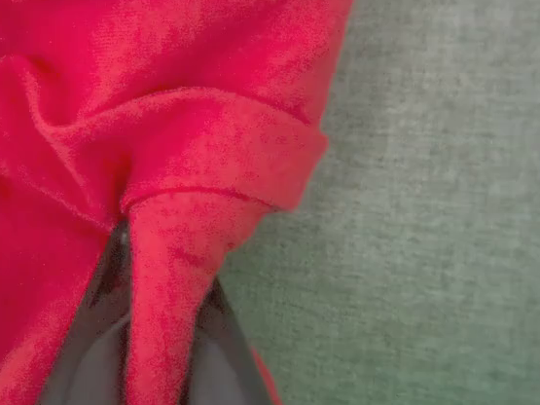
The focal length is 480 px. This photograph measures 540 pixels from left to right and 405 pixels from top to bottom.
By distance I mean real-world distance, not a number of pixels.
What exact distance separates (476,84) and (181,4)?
61 millimetres

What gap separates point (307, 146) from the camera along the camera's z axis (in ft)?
0.30

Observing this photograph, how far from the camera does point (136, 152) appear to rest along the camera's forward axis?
0.09 meters

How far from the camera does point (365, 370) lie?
103 millimetres

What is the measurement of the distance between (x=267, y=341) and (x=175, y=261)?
3.9cm

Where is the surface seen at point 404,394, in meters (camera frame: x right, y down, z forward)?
(0.026, 0.038, 0.101)

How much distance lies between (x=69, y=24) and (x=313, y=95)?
48 millimetres

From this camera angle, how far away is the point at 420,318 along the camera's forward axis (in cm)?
10.2

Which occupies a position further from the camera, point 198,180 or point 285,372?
point 285,372

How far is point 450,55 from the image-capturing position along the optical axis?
0.354 feet

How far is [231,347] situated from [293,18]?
5.9 centimetres

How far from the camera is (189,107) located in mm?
84

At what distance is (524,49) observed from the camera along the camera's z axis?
0.11m

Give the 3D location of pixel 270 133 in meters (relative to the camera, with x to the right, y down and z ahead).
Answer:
(0.000, -0.012, 0.088)

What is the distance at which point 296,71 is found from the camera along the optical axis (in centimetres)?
9.1

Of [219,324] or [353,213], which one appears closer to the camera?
[219,324]

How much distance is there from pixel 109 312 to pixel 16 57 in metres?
0.06

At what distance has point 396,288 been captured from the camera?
103mm

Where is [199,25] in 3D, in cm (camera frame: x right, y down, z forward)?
(-1.2, -3.2, 8.6)

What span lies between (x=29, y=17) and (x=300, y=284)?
78 millimetres
